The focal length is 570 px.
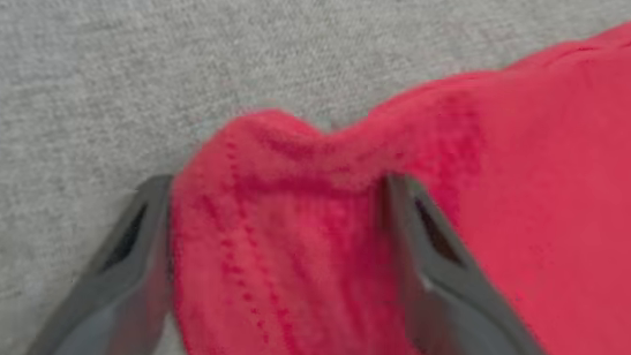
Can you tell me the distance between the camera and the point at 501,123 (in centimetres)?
12.1

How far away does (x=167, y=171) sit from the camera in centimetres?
9.7

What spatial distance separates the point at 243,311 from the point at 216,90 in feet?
0.13

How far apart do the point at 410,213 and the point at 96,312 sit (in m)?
0.05

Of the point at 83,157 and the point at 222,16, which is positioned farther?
the point at 222,16

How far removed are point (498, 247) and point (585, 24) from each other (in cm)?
8.5

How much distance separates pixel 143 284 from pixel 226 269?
0.056 ft

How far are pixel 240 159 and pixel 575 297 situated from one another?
69 mm

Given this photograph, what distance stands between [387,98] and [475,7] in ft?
0.14

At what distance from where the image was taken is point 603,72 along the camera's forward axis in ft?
0.46

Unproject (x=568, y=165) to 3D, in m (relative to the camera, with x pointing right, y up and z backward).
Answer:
(0.054, 0.003, -0.125)

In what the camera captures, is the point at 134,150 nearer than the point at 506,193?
Yes

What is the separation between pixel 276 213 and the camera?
99mm

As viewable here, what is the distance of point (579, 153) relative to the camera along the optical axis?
5.01 inches

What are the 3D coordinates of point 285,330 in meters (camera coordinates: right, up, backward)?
(-0.005, -0.024, -0.093)

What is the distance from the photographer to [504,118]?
0.397ft

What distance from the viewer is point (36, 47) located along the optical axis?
9.6 cm

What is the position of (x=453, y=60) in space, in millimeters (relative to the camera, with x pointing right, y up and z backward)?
(33, 28, -134)

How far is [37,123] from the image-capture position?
92 millimetres

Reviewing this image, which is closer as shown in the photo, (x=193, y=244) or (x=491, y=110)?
(x=193, y=244)

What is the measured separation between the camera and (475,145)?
116 millimetres
